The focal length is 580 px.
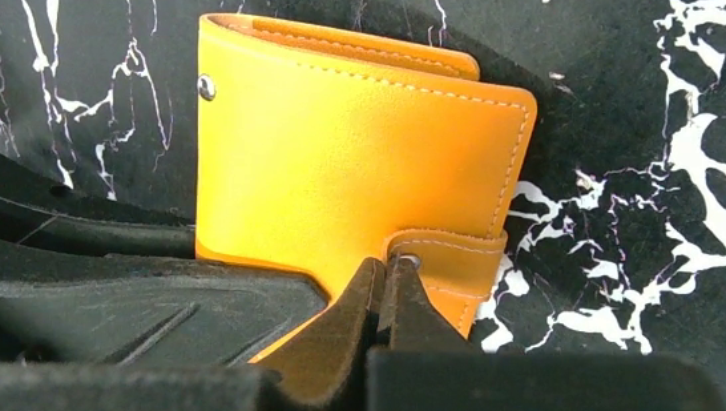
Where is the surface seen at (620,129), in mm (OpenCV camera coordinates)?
(58, -17, 124)

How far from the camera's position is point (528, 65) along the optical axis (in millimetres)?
131

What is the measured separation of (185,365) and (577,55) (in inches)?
5.46

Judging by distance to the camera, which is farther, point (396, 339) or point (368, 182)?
point (368, 182)

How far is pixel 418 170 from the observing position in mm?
140

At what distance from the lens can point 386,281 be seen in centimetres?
12.6

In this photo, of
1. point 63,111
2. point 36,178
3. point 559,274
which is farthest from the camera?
point 63,111

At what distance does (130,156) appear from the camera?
244mm

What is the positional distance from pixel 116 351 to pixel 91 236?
0.034 meters

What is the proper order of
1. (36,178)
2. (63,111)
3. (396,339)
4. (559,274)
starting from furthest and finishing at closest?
(63,111), (36,178), (559,274), (396,339)

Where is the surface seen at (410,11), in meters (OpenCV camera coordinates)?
(0.012, -0.048, 0.143)

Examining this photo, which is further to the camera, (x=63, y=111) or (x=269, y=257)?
(x=63, y=111)

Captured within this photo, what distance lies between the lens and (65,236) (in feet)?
0.565

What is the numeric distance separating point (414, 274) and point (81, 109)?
186 mm

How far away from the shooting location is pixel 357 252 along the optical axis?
157 mm

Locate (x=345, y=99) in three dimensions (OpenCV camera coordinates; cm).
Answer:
(-0.4, -2.4, 13.3)

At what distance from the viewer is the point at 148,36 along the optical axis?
20.6cm

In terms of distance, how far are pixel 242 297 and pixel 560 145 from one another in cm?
9.5

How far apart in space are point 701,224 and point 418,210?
66 mm

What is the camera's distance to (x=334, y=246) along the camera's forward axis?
0.518 ft

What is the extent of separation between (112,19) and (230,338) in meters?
0.124

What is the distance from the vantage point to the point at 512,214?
0.150 meters

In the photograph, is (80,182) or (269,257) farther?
(80,182)
